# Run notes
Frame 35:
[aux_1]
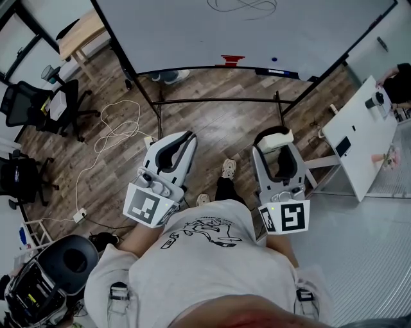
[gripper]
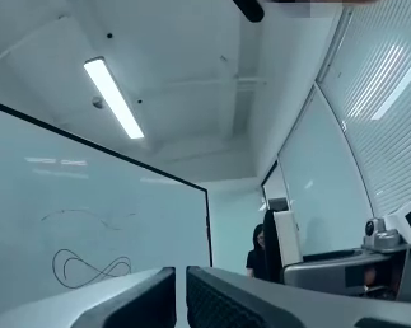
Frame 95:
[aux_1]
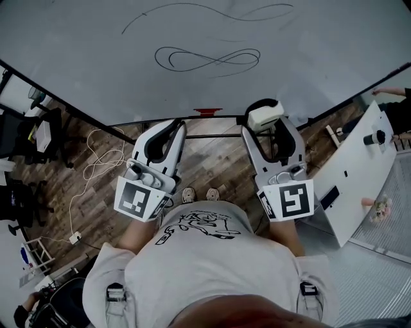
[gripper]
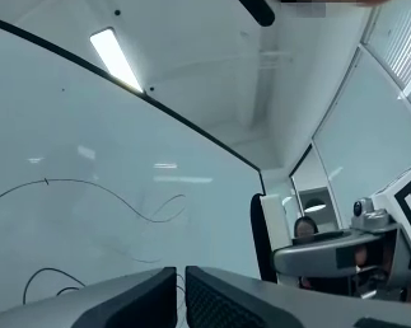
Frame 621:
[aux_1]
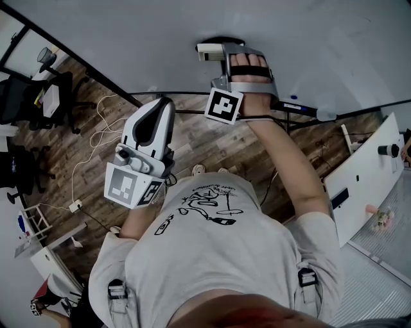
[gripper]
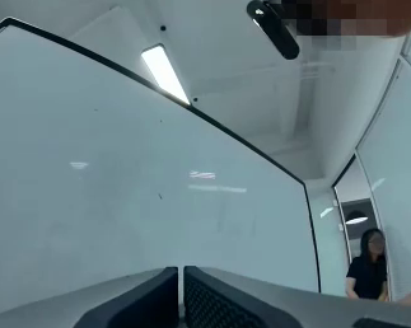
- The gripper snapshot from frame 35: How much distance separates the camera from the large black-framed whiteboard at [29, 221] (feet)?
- Its depth is about 1.2 feet.
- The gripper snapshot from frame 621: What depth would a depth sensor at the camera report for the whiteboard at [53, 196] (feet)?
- It's roughly 0.7 feet from the lens.
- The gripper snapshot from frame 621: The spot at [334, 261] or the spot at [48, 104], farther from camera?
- Farther: the spot at [334, 261]
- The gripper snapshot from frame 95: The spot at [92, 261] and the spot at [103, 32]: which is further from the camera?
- The spot at [103, 32].
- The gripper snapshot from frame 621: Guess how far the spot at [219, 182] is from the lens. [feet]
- 1.5 feet or so.
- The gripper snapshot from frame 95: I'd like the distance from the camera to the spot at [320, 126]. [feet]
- 5.8 feet or so.
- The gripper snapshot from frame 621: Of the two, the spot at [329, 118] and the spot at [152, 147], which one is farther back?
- The spot at [329, 118] is further away.
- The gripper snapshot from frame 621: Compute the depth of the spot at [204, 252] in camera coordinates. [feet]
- Roughly 1.1 feet.
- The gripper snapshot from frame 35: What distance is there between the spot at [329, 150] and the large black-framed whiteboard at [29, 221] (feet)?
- Just about 5.5 feet.
